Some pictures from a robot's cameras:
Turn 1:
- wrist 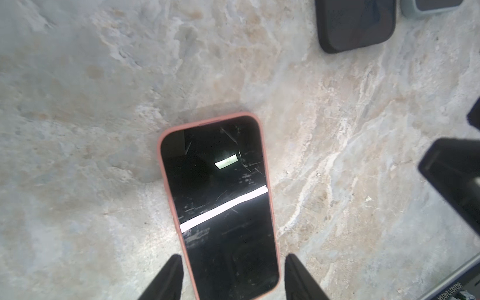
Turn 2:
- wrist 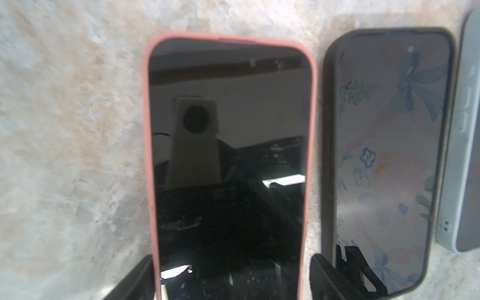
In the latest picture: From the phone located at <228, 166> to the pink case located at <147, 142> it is 3.5 centimetres.
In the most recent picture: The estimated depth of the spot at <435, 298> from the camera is 15.7 centimetres.
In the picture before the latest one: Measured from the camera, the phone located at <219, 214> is 14.8 centimetres away.
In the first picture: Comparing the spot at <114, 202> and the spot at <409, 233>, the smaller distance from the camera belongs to the spot at <114, 202>.
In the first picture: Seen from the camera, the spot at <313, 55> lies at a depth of 16.1 centimetres.
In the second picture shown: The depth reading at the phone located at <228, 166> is 8.7 centimetres.
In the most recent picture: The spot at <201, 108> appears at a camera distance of 8.0 centimetres.
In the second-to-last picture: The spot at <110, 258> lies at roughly 13.1 centimetres from the camera.
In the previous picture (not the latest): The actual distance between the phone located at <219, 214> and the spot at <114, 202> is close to 7.3 centimetres.
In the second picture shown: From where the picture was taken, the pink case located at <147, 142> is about 7.8 centimetres away.
